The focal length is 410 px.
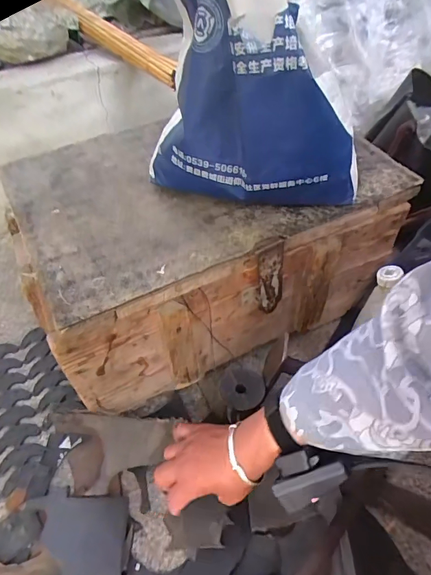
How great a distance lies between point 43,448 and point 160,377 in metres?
0.179

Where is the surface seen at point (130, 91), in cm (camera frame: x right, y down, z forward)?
(-16.2, -37.2, 78.2)

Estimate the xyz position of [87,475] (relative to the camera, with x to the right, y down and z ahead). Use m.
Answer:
(-0.160, 0.235, 0.510)

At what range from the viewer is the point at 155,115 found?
2.486ft

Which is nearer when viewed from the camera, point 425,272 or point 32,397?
point 425,272

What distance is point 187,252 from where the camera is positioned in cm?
45.7

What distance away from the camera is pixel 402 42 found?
714 millimetres

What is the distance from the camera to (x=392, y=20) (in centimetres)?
70.0

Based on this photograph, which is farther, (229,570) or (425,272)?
(229,570)

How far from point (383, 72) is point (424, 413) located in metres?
0.716

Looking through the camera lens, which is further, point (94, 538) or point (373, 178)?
point (373, 178)

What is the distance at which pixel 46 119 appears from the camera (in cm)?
78.2

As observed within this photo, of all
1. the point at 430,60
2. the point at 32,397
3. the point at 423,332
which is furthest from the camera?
the point at 430,60

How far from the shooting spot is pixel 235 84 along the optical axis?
38.9 cm

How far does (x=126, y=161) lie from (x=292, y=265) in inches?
11.17

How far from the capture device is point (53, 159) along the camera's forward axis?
60.7cm

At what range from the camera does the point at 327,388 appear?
304 mm

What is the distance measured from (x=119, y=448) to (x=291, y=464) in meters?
0.248

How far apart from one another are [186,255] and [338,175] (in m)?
0.194

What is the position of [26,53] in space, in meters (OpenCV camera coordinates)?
(-0.354, -0.439, 0.778)

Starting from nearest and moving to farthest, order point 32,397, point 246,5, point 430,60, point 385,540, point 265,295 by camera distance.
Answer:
point 246,5, point 385,540, point 265,295, point 32,397, point 430,60

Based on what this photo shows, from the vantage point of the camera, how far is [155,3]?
0.782 m

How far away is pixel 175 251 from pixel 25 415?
0.326 meters
